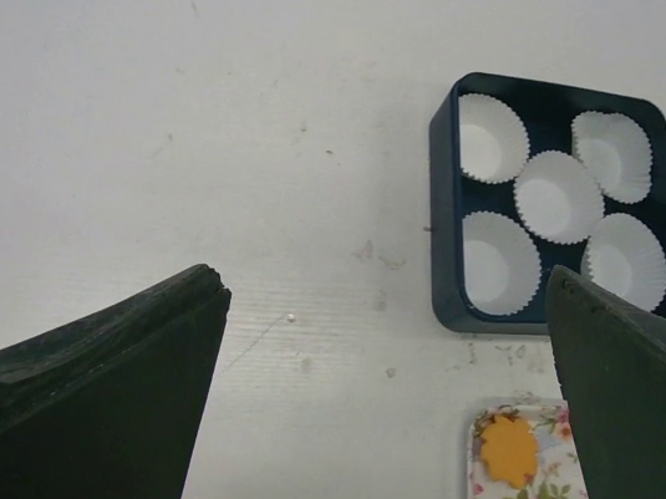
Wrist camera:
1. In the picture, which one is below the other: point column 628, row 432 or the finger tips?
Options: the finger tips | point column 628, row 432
point column 628, row 432
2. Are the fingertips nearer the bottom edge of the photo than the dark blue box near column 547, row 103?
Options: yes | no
yes
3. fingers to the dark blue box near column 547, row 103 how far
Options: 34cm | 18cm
34cm
